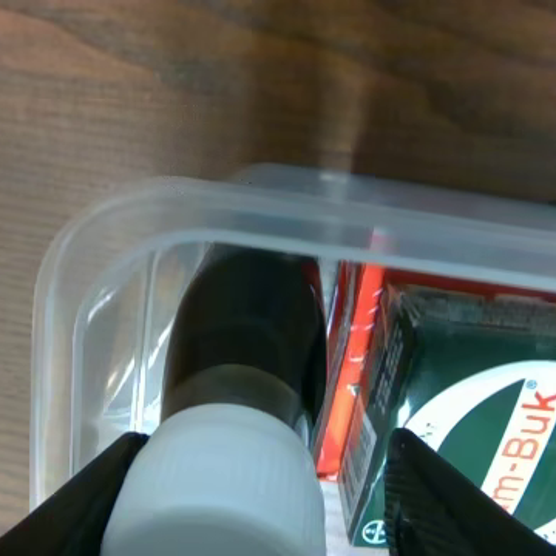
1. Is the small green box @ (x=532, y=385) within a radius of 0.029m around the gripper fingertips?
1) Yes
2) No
2
